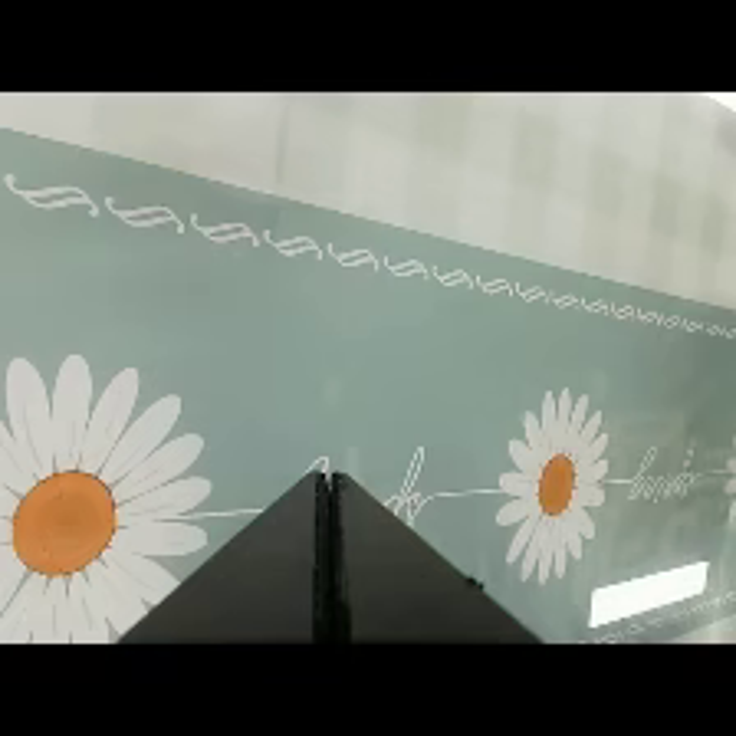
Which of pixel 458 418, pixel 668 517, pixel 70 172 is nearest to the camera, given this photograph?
pixel 70 172

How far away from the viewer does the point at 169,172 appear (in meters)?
0.293

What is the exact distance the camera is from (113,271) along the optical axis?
28.2 cm

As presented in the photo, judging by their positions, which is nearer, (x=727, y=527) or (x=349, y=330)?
(x=349, y=330)

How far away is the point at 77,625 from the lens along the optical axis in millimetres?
287

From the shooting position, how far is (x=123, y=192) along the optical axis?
282 mm

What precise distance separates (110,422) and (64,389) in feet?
0.070

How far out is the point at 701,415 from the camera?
612 millimetres

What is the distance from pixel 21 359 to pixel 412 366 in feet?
0.624

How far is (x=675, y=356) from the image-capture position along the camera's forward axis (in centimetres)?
57.2

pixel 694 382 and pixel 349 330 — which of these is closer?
pixel 349 330

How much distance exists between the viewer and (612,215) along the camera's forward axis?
0.497 metres

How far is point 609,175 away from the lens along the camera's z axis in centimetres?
48.9

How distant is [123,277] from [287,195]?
8.2cm

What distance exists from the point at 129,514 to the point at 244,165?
14.3 cm

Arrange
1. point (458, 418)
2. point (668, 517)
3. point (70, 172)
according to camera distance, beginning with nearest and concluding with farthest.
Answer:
point (70, 172) → point (458, 418) → point (668, 517)

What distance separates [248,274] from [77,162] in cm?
8.0

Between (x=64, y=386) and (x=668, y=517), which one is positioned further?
(x=668, y=517)

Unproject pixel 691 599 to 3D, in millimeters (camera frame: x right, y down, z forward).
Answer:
(280, 176, 633)

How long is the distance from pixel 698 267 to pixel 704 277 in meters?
0.014

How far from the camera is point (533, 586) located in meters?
0.482

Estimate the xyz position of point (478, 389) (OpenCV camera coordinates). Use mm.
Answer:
(73, 5, 427)

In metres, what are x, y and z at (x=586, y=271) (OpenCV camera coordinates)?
(0.149, -0.067, 0.484)
